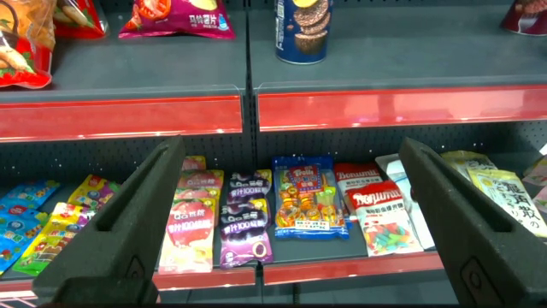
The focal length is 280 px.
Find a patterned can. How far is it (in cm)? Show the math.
Location: (302, 15)
Opposite edges: (276, 32), (329, 32)
Span in the image = 329 − 276 = 53 px
Real span ≈ 6.5 cm
Depth = focal length × real span ÷ span in the image = 280 × 6.5 ÷ 53 = 34.3 cm
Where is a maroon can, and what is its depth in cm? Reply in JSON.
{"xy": [525, 20], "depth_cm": 42.1}
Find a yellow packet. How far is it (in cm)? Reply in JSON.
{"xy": [498, 183], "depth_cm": 70.4}
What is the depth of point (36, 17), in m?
0.329
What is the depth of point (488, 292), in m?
0.073
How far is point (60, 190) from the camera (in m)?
0.777
